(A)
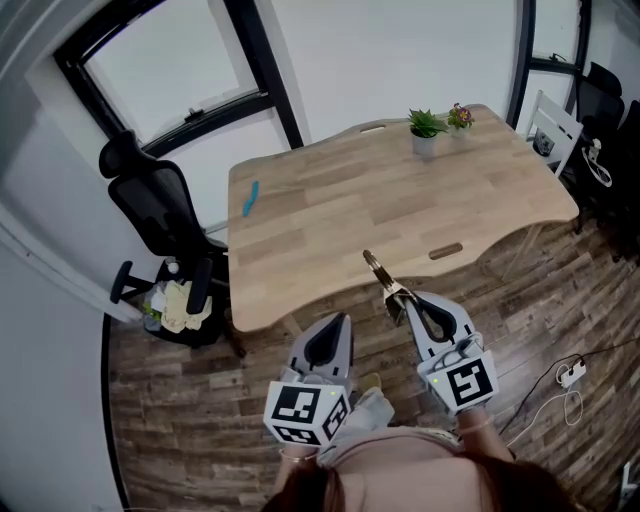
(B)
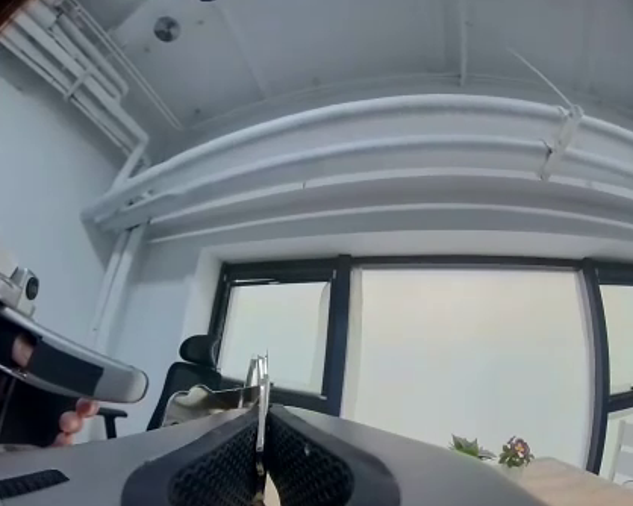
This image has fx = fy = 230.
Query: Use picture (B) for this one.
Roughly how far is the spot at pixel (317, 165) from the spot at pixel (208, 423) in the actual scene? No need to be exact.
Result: 1135 millimetres
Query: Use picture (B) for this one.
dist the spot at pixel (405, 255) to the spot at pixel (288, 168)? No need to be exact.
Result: 843 millimetres
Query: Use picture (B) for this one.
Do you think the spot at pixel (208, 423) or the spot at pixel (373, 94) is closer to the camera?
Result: the spot at pixel (208, 423)
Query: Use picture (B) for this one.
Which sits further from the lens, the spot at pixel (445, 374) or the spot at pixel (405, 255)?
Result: the spot at pixel (405, 255)
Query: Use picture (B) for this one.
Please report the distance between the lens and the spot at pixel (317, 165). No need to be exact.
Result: 1095 millimetres
